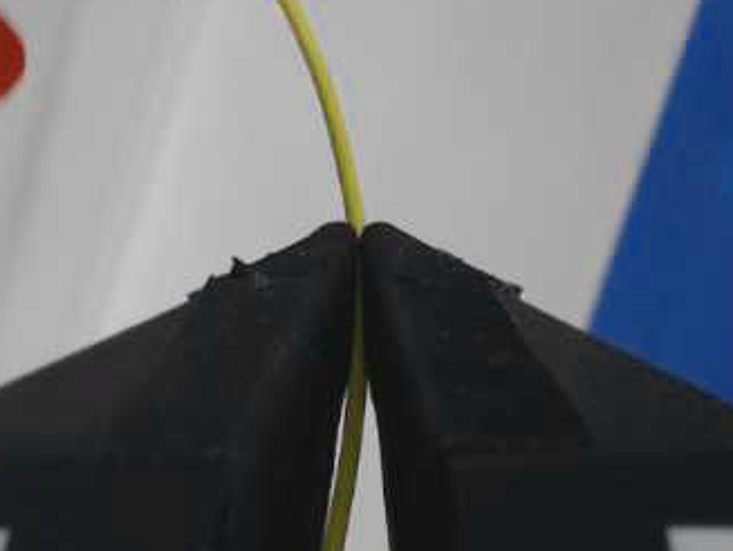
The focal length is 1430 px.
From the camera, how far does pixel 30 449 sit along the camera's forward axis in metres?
0.08

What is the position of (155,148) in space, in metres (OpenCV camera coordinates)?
(-0.034, -0.021, 0.230)

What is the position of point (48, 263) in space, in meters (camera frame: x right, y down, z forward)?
(-0.048, -0.002, 0.213)

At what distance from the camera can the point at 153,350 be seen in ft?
0.34

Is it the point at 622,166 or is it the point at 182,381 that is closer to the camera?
the point at 182,381

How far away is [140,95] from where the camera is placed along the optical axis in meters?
0.21

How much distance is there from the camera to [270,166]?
9.39 inches

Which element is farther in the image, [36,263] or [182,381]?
[36,263]

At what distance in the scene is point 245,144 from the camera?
0.24m

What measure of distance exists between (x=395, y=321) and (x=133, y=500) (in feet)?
0.15

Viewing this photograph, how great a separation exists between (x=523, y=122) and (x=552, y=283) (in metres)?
0.03

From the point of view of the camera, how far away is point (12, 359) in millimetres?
216

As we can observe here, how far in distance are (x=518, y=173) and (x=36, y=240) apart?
8.4cm

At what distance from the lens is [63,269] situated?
0.700ft

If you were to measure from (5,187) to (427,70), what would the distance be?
2.86 inches

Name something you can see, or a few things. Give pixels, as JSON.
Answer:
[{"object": "solder", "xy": [297, 19]}]

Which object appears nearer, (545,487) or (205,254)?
(545,487)

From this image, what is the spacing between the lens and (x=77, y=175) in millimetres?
210
